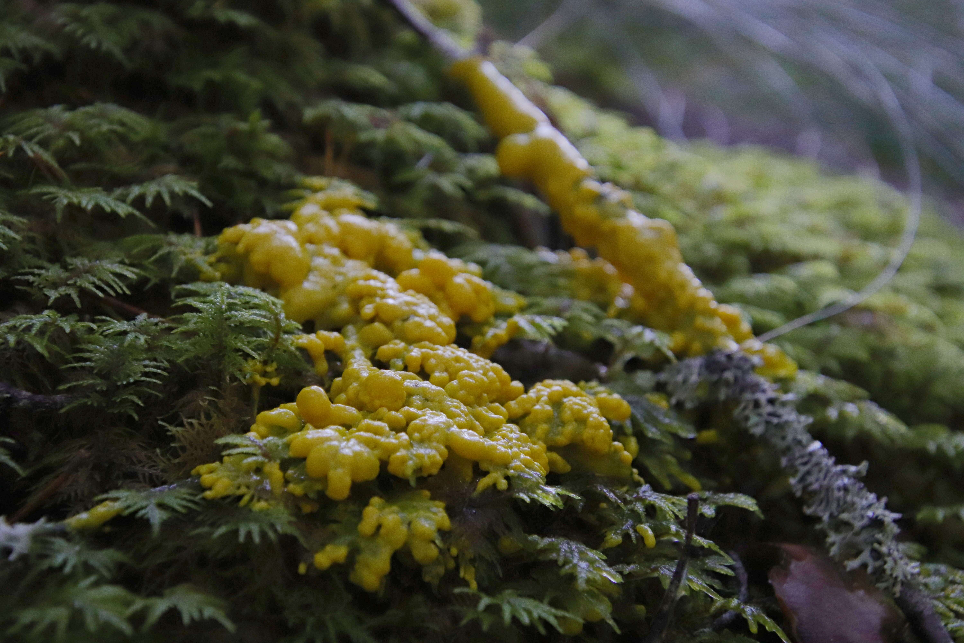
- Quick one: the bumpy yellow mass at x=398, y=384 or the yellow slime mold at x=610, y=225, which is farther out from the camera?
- The yellow slime mold
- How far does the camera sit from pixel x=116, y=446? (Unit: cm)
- 8.5cm
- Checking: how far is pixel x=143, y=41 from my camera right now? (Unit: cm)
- 13.0cm
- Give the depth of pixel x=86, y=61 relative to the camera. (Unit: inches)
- 4.9in
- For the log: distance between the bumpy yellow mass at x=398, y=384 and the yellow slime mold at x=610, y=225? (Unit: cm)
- 6.0cm
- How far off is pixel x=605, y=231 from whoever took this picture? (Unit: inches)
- 5.1in
